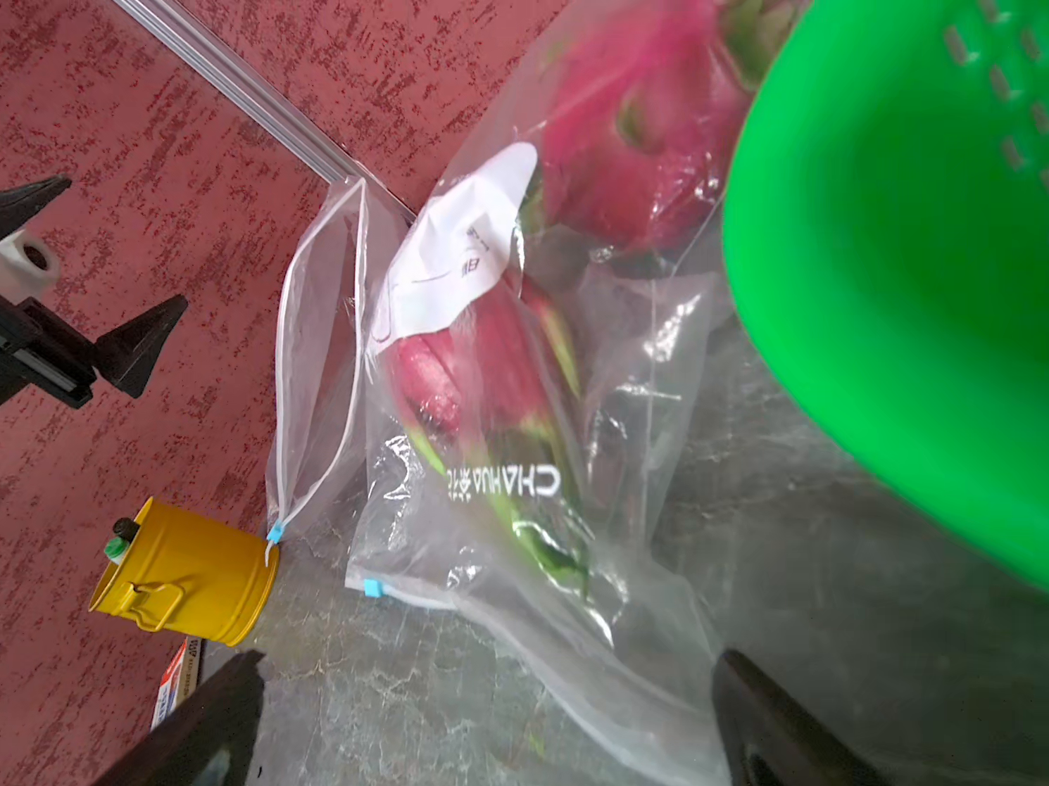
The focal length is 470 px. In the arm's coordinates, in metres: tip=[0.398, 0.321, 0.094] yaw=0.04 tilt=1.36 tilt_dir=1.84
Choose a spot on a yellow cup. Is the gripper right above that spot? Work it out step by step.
Yellow cup: at (191, 582)
Going straight down, the gripper lands at: (695, 757)
Offset right in the image ~ -0.360 m
Offset up in the image ~ 0.155 m
Image right, in the arm's axes = (cos(yaw), sin(yaw)) = (cos(0.04), sin(0.04)) = (0.999, 0.040)
Image up, in the arm's axes = (-sin(yaw), cos(yaw)) = (-0.040, 0.999)
Move = offset right * image right + offset up * image up = -0.360 * (0.999, 0.040) + 0.155 * (-0.040, 0.999) = (-0.366, 0.140) m
New position = tip + move = (0.398, 0.321) + (-0.366, 0.140) = (0.032, 0.461) m
Distance to move = sqrt((-0.366)**2 + 0.140**2) = 0.392 m
Lined up (within 0.02 m)? 0.392 >= 0.02, so no
